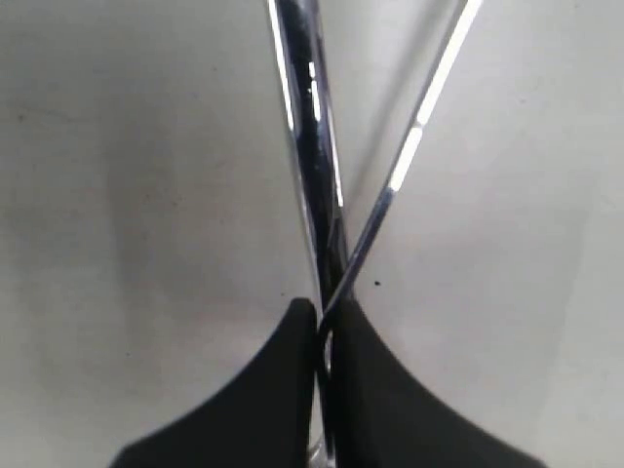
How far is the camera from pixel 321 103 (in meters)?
0.12

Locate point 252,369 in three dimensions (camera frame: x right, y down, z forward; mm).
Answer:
(-10, 26, 82)

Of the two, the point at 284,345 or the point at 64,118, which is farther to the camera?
the point at 64,118

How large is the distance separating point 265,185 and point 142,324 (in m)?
0.06

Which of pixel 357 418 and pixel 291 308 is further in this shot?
pixel 291 308

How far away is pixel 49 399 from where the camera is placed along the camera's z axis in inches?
5.92

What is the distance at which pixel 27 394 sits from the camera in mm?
150

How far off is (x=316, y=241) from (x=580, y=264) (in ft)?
0.24

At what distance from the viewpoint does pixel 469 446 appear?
60mm

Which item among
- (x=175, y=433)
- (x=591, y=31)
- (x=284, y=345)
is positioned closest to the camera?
(x=175, y=433)

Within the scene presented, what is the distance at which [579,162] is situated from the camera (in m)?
0.12

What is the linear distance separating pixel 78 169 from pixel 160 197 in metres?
0.02

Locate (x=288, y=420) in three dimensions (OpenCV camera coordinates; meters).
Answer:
(-0.003, 0.028, 0.065)

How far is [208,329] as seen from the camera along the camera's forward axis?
14.1 centimetres

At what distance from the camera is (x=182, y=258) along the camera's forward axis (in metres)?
0.13

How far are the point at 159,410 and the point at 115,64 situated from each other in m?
0.10

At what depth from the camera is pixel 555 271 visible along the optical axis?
0.443 feet

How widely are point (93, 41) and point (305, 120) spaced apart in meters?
0.05

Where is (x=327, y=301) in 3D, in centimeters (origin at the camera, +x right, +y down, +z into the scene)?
(0.5, 2.5, 13.7)

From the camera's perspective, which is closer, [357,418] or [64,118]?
[357,418]

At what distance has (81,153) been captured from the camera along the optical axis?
0.12 m

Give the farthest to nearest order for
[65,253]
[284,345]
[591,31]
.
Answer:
[65,253], [591,31], [284,345]

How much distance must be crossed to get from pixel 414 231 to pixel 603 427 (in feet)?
0.31
